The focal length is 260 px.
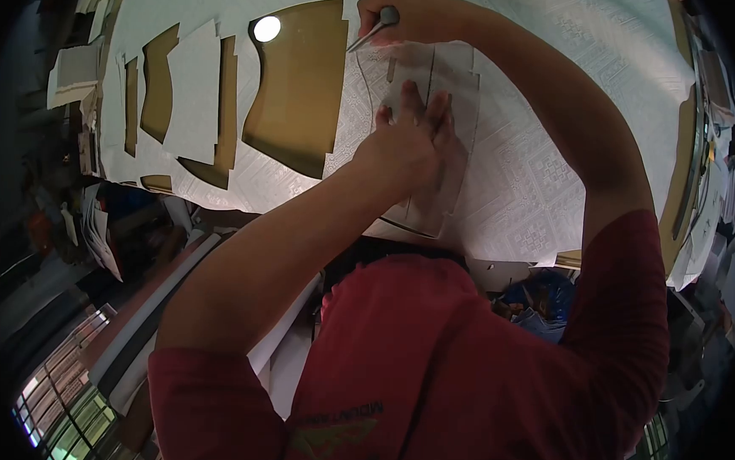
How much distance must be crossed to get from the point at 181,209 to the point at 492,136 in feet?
7.052

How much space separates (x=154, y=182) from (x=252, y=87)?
0.381 meters

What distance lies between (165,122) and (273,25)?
1.703 metres

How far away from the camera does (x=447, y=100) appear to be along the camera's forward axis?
0.295 meters

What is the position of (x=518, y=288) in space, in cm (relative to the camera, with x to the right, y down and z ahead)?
(89.2, 35.3, 132.7)

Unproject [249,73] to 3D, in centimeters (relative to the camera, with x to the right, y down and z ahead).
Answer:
(-19.1, -25.1, 33.2)

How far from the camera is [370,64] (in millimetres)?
302

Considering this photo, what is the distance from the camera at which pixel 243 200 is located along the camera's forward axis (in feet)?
1.412

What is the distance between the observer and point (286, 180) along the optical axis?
39.3cm

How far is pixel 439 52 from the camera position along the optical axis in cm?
27.5

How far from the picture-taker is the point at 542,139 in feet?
0.959

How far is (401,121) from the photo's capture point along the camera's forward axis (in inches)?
11.05

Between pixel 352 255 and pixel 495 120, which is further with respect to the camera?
pixel 352 255

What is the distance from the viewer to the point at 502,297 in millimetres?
1369

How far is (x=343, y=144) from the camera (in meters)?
0.356

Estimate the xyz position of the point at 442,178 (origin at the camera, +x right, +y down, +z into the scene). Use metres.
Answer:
(0.104, -0.071, 0.345)

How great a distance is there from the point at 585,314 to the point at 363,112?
362mm

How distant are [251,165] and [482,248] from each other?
401 millimetres

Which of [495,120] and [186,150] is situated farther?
[186,150]

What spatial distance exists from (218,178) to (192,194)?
0.335ft
